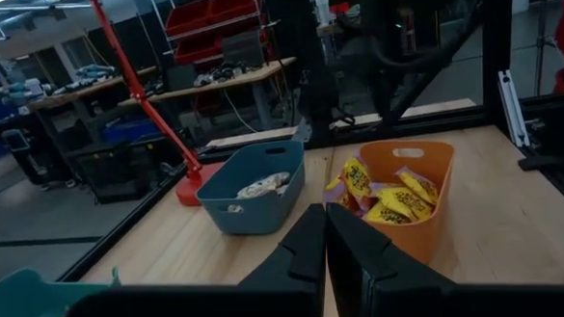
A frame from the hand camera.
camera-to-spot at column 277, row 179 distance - 58 cm.
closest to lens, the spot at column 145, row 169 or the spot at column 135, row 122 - The spot at column 145, row 169.
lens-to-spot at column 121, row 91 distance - 366 cm.
